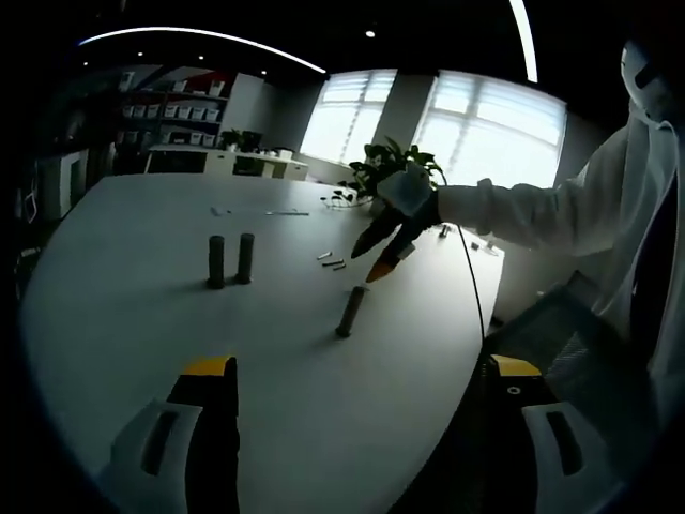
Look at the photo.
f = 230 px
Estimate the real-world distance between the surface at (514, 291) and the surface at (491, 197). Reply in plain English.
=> They're about 2.29 meters apart.
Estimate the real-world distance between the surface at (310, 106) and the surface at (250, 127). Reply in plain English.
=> They're about 1.69 meters apart.
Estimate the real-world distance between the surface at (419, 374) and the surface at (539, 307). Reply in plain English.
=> They're about 0.24 meters apart.
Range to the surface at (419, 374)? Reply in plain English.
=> The surface at (419, 374) sits about 0.23 meters away.
